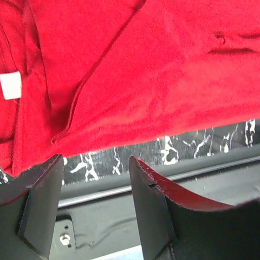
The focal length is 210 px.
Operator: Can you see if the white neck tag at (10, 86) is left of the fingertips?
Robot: Yes
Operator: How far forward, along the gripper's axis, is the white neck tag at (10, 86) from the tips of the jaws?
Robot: 95 millimetres along the approach axis.
